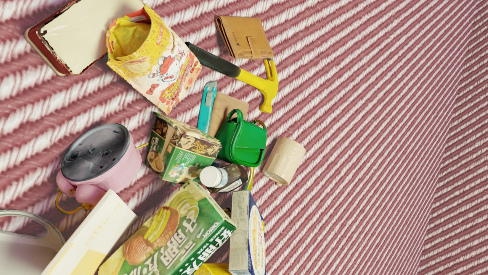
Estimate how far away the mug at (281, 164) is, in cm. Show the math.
Opposite edges: (296, 141), (275, 184)
Real size: about 12.9 cm
Size in pixels = sqrt((296 - 275)^2 + (184 - 141)^2) = 48 px
Focal length: about 350 px
Distance = focal length * real size / size in pixels = 350 * 12.9 / 48 = 94.1 cm
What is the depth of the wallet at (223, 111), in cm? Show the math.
Opposite edges: (225, 94), (214, 137)
Real size: about 10.2 cm
Size in pixels = sqrt((225 - 214)^2 + (137 - 94)^2) = 44 px
Distance = focal length * real size / size in pixels = 350 * 10.2 / 44 = 81.1 cm
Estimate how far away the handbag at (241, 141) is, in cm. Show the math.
Opposite edges: (239, 109), (239, 165)
Real size: about 12.7 cm
Size in pixels = 165 - 109 = 56 px
Distance = focal length * real size / size in pixels = 350 * 12.7 / 56 = 79.4 cm
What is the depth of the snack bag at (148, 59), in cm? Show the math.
Opposite edges: (112, 22), (189, 88)
Real size: about 17.2 cm
Size in pixels = sqrt((189 - 112)^2 + (88 - 22)^2) = 101 px
Distance = focal length * real size / size in pixels = 350 * 17.2 / 101 = 59.6 cm
